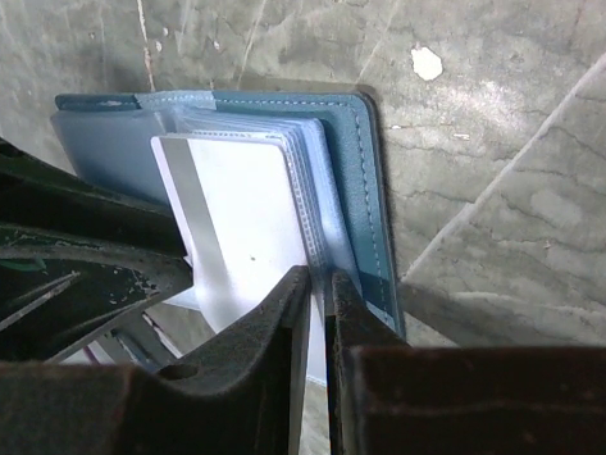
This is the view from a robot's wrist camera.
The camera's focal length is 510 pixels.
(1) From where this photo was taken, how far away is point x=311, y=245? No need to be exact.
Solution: 14 cm.
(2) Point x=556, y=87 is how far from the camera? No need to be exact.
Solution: 9 cm.
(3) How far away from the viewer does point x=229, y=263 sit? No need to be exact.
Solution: 17 cm.
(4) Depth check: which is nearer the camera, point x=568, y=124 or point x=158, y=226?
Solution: Point x=568, y=124.
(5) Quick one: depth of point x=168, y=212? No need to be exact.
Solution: 19 cm.
